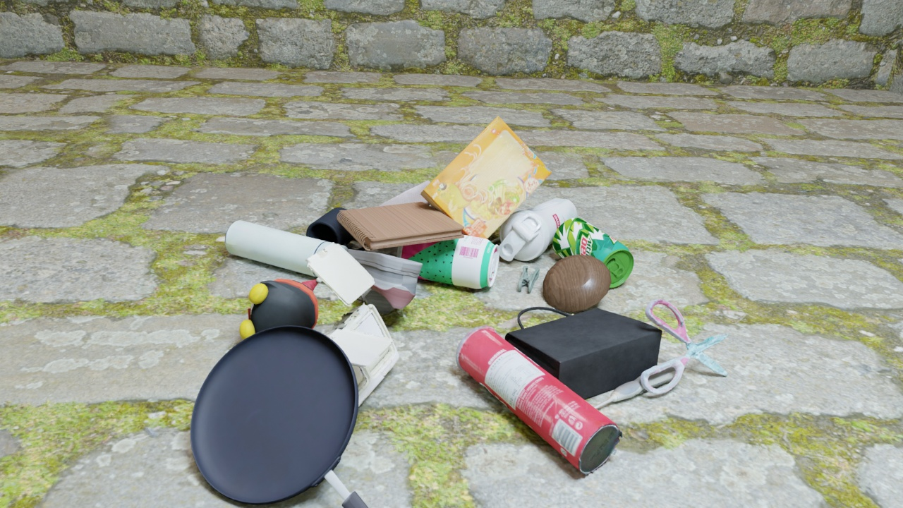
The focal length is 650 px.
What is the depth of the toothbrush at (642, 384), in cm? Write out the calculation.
Edge pixels: (593, 405), (685, 360)
Physical size across the view ≈ 13.7 cm
Size in pixels = √((685 - 593)² + (405 - 360)²) = 102 px
Distance from the camera = focal length · physical size / size in pixels = 650 · 13.7 / 102 = 87.3 cm
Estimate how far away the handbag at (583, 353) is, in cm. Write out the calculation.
Edge pixels: (505, 338), (661, 331)
Physical size across the view ≈ 22.6 cm
Size in pixels = √((661 - 505)² + (338 - 331)²) = 156 px
Distance from the camera = focal length · physical size / size in pixels = 650 · 22.6 / 156 = 94.2 cm
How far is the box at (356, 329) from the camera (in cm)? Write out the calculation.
Edge pixels: (325, 242), (375, 388)
Physical size across the view ≈ 19.1 cm
Size in pixels = √((375 - 325)² + (388 - 242)²) = 154 px
Distance from the camera = focal length · physical size / size in pixels = 650 · 19.1 / 154 = 80.6 cm
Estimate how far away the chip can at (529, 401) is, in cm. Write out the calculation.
Edge pixels: (465, 337), (609, 456)
Physical size across the view ≈ 23.4 cm
Size in pixels = √((609 - 465)² + (456 - 337)²) = 187 px
Distance from the camera = focal length · physical size / size in pixels = 650 · 23.4 / 187 = 81.3 cm
